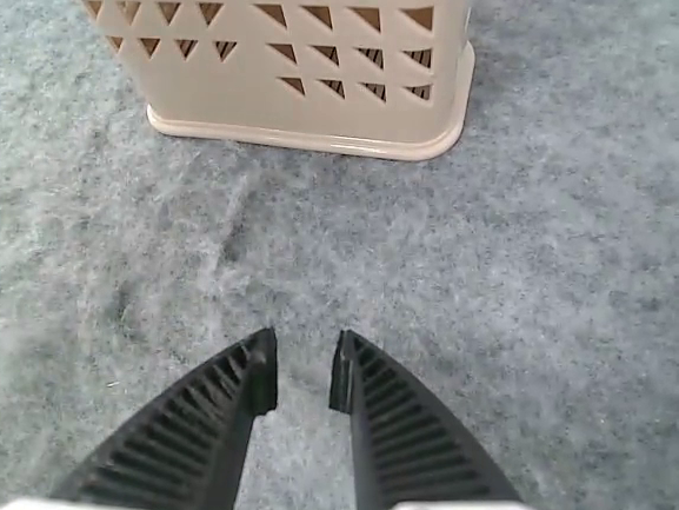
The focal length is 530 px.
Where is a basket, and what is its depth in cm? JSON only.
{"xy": [279, 61], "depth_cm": 19.0}
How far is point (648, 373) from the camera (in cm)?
16.2
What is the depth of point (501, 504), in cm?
8.0
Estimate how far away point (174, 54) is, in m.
0.200
